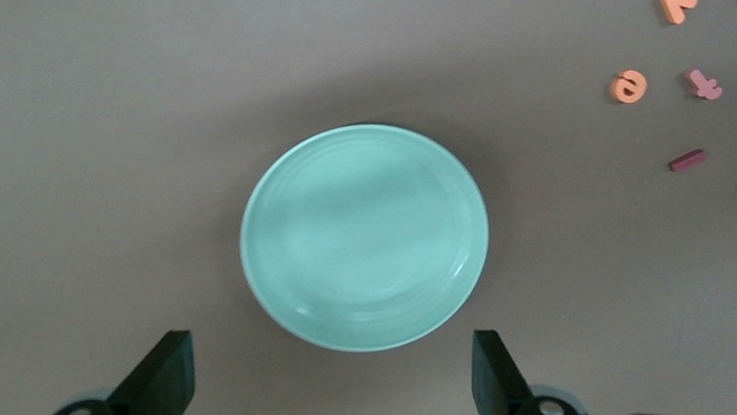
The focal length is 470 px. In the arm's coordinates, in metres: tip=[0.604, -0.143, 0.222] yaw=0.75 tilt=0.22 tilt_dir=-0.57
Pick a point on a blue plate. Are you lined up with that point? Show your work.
Blue plate: at (366, 234)
Spot straight below the gripper: (335, 158)
Offset right in the picture ≈ 0.024 m
Offset up in the picture ≈ -0.068 m
Picture right, in the arm's axes = (cos(yaw), sin(yaw)) = (cos(0.75), sin(0.75)) = (0.732, 0.682)
Picture up, in the arm's axes = (-sin(yaw), cos(yaw)) = (-0.682, 0.732)
Move = offset right × picture right + offset up × picture up = 0.024 × (0.732, 0.682) + (-0.068) × (-0.682, 0.732) = (0.064, -0.033) m
Goal = tip + move = (0.604, -0.143) + (0.064, -0.033) = (0.668, -0.176) m
Length of the move = √(0.064² + (-0.033)²) = 0.072 m
Lined up (within 0.02 m)? 0.072 ≥ 0.02, so no
